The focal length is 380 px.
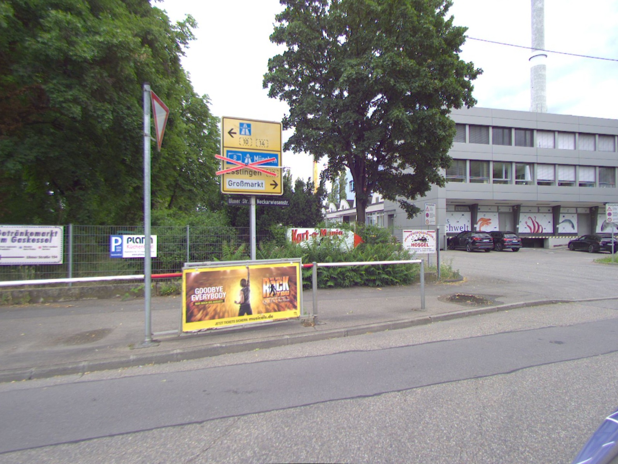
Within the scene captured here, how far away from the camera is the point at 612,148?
126 feet

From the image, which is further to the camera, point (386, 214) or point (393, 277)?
point (386, 214)

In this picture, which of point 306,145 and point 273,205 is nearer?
point 273,205

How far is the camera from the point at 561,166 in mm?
36656

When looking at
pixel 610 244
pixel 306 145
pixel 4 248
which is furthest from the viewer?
pixel 610 244

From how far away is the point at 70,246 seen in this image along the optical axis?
9.87 metres

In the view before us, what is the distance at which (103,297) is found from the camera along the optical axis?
28.1 ft

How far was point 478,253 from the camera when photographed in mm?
27633

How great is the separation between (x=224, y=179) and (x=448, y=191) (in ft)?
94.4

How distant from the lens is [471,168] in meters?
37.9

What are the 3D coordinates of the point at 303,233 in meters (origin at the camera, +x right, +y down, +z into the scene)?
(-0.17, 0.04, 10.37)

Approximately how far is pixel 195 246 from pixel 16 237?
3.71 metres

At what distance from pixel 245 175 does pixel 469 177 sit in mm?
30126

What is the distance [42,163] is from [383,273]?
9.31m

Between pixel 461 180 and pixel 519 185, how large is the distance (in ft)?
19.2

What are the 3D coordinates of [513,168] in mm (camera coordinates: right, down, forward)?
(19090, -5723, 35705)

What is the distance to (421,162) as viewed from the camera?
12987 mm

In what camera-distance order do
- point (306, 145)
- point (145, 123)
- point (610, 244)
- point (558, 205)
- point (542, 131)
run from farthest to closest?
point (558, 205)
point (542, 131)
point (610, 244)
point (306, 145)
point (145, 123)

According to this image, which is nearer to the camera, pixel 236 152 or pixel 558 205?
pixel 236 152

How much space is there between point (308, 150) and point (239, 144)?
462 cm

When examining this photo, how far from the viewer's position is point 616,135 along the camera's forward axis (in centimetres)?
3845

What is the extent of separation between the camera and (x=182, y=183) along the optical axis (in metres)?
32.1

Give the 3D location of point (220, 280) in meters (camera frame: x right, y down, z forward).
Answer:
(-1.29, 0.68, 5.57)
